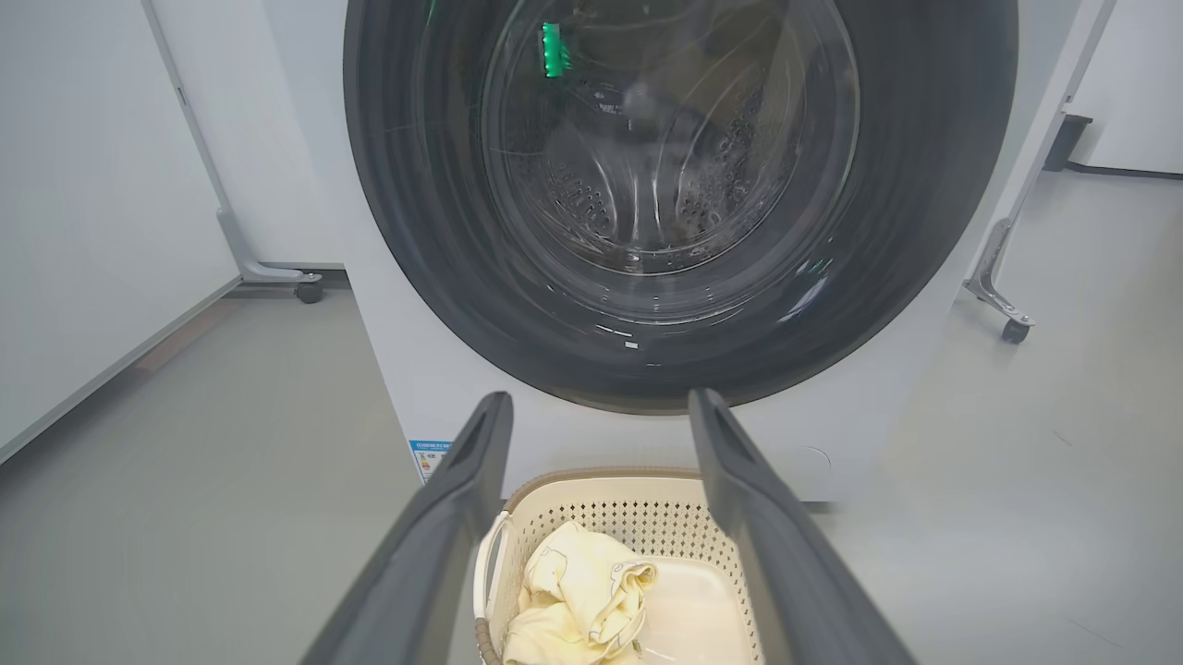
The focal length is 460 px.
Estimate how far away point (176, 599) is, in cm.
53.7
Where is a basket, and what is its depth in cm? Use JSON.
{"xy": [639, 504], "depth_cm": 53.8}
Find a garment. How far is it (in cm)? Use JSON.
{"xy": [577, 624], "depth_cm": 42.1}
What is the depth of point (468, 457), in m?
0.089
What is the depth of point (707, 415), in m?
0.096
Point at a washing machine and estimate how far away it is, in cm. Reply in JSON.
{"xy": [651, 187], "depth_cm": 44.0}
